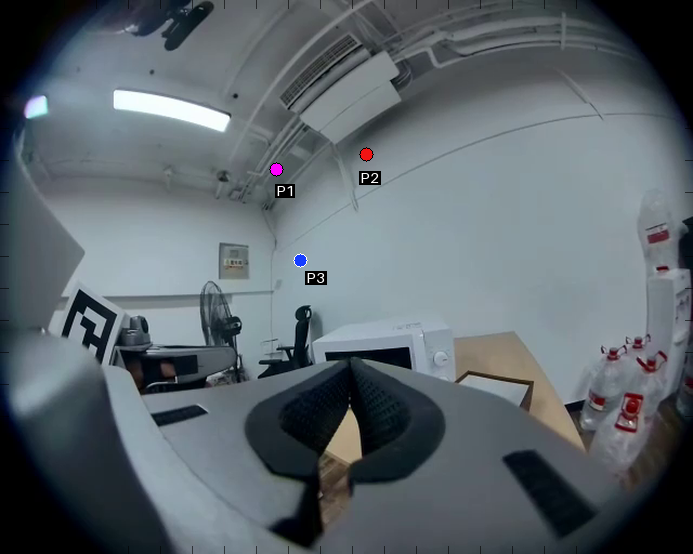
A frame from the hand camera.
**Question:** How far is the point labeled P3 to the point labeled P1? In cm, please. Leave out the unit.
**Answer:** 162

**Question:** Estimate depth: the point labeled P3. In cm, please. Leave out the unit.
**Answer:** 244

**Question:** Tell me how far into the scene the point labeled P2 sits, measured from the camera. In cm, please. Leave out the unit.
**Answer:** 170

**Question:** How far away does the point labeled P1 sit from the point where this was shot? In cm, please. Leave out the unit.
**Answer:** 235

